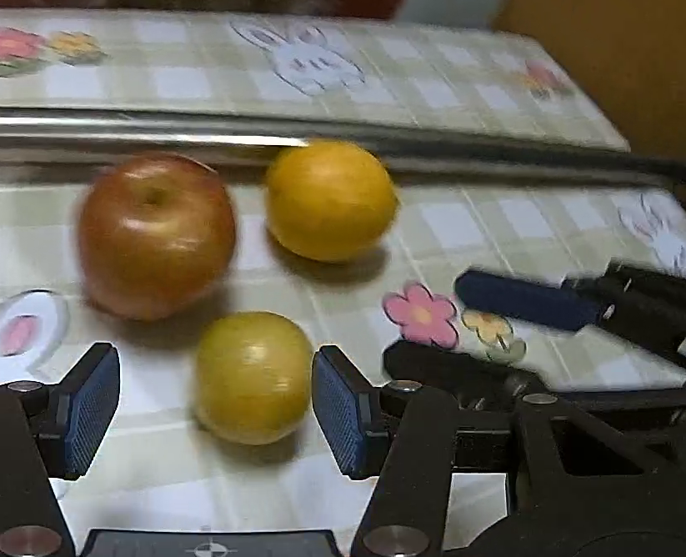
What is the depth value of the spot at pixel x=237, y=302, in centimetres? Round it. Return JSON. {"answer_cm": 27}
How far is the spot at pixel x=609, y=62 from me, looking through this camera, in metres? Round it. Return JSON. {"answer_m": 0.59}
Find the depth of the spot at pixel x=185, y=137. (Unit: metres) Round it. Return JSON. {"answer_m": 0.28}
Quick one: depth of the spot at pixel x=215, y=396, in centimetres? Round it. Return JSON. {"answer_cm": 21}
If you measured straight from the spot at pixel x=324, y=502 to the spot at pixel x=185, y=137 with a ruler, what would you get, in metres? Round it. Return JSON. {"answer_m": 0.18}
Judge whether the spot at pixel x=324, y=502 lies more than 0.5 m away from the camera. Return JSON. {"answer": false}
